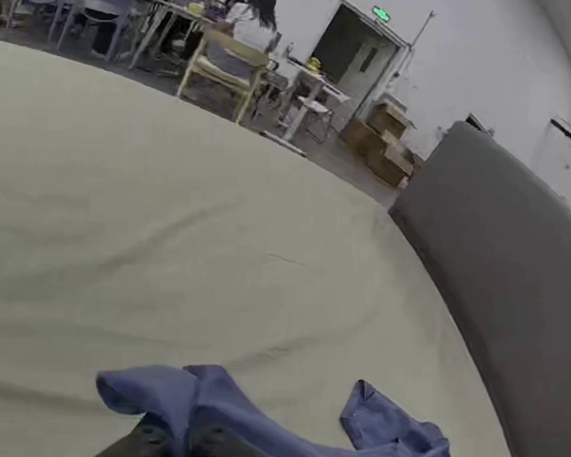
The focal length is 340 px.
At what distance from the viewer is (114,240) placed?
1.369 feet

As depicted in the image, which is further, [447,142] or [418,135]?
[418,135]

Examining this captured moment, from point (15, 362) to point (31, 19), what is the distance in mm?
4141

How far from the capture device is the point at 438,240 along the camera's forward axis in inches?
47.21

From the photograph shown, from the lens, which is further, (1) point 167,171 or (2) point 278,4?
(2) point 278,4

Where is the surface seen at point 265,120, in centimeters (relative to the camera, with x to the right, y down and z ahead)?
(-18.3, -123.5, 387.2)

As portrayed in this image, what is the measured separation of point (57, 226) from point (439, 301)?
1052 mm

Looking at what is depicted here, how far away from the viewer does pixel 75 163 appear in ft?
1.62

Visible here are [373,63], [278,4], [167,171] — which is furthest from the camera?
[373,63]

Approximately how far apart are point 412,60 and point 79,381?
7048mm

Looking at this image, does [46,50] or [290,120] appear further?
[290,120]

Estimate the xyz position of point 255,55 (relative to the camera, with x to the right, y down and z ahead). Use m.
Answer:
(-0.153, -1.306, 2.410)

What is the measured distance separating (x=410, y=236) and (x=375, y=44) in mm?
6180

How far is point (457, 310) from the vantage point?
1.02 m

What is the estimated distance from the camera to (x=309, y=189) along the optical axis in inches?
41.21

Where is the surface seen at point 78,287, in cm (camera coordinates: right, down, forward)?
(-22.8, 6.5, 32.8)

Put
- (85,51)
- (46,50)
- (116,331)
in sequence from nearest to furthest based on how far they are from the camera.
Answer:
1. (116,331)
2. (46,50)
3. (85,51)

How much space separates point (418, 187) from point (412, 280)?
0.51m

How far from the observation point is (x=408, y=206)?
139.2cm

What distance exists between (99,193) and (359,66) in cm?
702.0

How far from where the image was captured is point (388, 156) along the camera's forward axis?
17.347 ft

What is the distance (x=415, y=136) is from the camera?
688.2 cm

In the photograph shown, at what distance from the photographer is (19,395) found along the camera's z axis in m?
0.20
